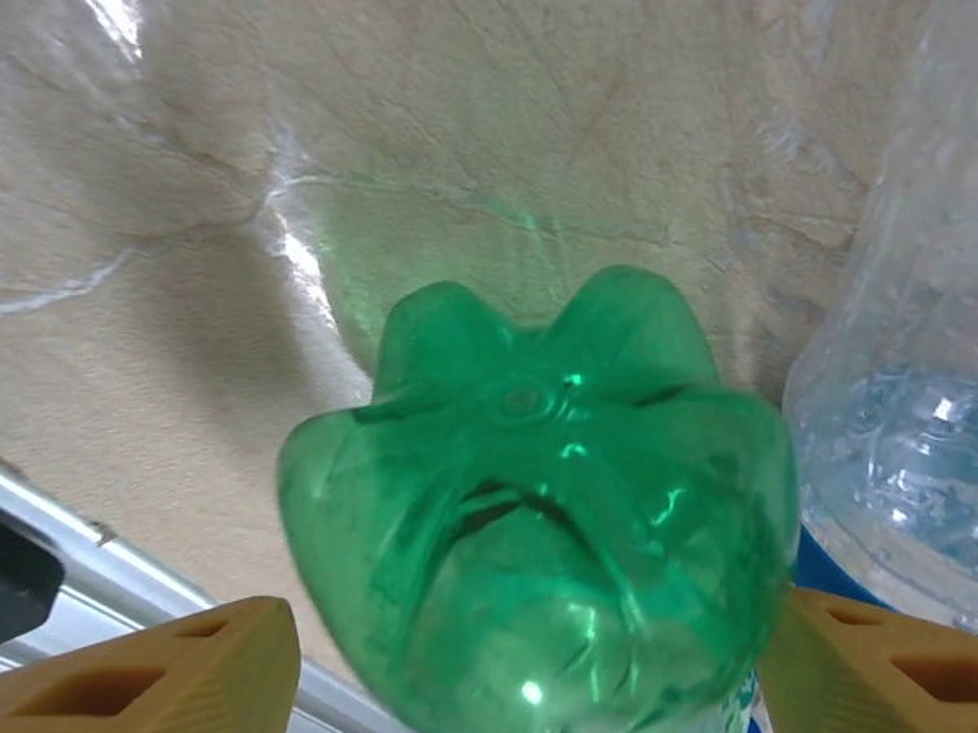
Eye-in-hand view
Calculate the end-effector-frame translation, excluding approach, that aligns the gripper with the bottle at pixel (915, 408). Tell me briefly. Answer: Go 83 mm to the right and 10 mm up.
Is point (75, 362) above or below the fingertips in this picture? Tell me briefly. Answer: Point (75, 362) appears above the fingertips in the picture.
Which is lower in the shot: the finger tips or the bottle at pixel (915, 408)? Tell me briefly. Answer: In the shot, the finger tips appear lower than the bottle at pixel (915, 408).
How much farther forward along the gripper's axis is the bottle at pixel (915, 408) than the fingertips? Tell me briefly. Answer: Looks like 48 mm.
